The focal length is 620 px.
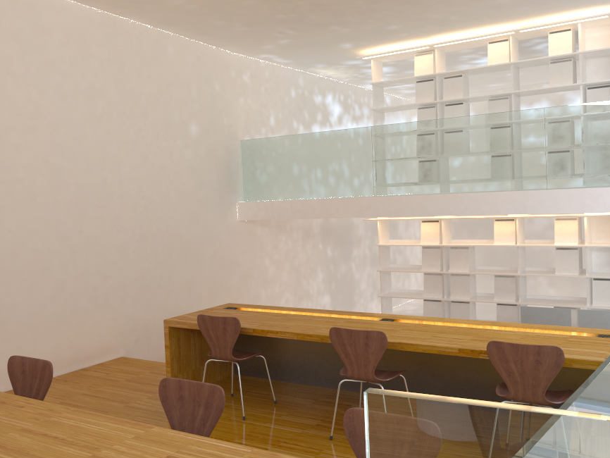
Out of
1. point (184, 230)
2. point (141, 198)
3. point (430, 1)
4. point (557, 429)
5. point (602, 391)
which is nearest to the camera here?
point (557, 429)

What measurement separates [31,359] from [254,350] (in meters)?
2.16

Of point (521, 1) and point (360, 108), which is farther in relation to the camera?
point (360, 108)

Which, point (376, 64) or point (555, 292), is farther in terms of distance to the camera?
point (555, 292)

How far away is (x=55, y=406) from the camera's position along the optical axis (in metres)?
2.83

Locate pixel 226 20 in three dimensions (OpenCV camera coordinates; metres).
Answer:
(-0.82, -2.18, 6.49)

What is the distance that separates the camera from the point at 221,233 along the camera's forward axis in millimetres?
7469

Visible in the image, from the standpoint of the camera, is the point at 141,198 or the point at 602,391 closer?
the point at 602,391

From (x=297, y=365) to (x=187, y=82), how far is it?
3.60m

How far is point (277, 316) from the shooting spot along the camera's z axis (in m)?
4.72

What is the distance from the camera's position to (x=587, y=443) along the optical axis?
0.90m

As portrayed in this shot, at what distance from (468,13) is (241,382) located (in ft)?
14.0

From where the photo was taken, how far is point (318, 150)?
7133mm

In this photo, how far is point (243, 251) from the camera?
7806 millimetres

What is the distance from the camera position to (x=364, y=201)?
22.1ft

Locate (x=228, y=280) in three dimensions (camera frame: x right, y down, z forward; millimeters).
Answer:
(-917, 622, 7571)

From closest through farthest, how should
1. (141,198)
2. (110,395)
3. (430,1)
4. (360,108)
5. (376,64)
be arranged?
(110,395)
(430,1)
(141,198)
(376,64)
(360,108)

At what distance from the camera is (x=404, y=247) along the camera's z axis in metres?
11.8

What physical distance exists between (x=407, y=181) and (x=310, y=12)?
6.55ft

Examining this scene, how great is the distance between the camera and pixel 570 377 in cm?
387

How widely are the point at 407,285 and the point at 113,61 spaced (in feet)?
24.3

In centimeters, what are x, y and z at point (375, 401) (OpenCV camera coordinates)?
(12, 29, 107)

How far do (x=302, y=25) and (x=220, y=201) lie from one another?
2255 mm
